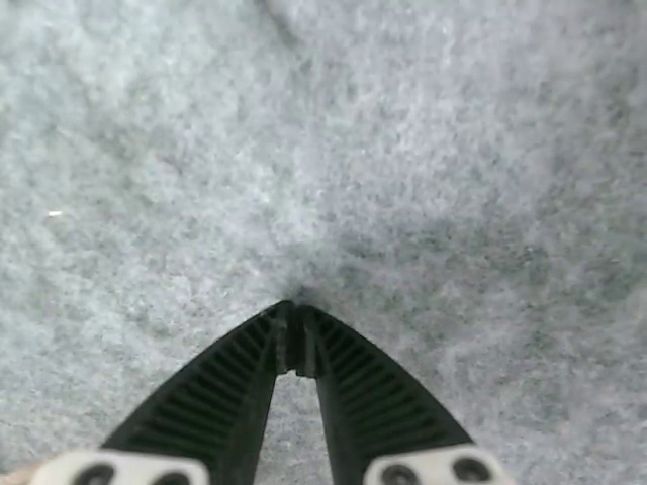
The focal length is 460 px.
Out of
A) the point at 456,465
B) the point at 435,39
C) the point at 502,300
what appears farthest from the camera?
the point at 502,300

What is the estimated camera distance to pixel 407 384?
9.3 cm

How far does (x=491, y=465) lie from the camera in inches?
2.87

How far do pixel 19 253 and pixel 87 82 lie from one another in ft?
0.163

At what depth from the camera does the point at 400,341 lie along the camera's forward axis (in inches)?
4.94

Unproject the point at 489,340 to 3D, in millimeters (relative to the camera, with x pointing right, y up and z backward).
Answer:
(46, -28, -125)

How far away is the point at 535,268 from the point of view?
11.7 centimetres

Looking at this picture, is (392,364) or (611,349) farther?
(611,349)

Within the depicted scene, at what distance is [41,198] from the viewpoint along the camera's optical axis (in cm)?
11.3

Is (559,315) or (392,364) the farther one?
(559,315)

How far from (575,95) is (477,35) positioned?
0.026 meters

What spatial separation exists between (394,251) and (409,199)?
14 millimetres

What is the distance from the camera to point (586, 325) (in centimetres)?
12.3

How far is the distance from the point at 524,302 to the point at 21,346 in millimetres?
139

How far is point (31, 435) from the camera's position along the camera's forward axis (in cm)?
14.4

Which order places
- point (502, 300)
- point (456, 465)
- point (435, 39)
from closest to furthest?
1. point (456, 465)
2. point (435, 39)
3. point (502, 300)

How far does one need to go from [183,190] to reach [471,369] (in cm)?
9.1

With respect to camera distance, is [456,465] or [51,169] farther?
[51,169]

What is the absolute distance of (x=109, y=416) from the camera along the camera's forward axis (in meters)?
0.141

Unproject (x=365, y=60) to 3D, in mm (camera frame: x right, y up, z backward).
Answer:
(10, 38, -99)

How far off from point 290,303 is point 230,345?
0.86 inches

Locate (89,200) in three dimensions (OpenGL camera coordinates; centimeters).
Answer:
(-5.6, 0.9, -11.3)

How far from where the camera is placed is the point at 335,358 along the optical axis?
102 millimetres
